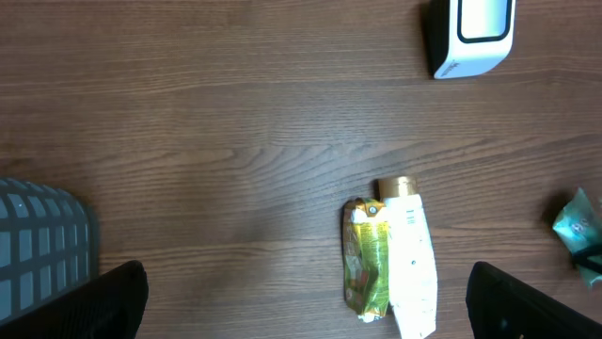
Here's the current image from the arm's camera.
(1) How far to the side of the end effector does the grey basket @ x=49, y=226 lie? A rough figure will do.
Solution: For the grey basket @ x=49, y=226: 0.24 m left.
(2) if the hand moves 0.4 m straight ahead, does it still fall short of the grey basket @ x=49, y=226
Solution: no
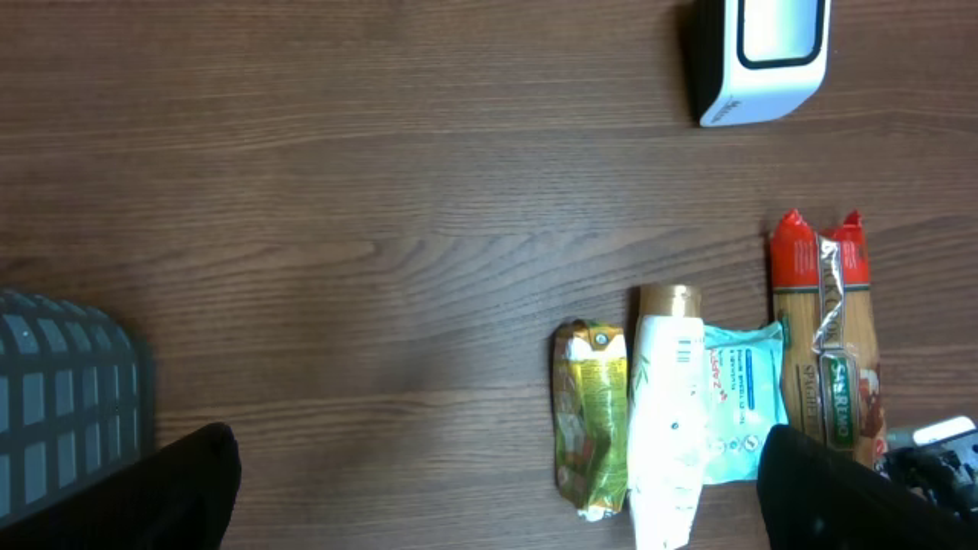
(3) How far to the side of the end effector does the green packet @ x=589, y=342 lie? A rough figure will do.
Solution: For the green packet @ x=589, y=342: 0.07 m right.
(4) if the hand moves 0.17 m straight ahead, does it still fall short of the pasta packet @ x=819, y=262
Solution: yes
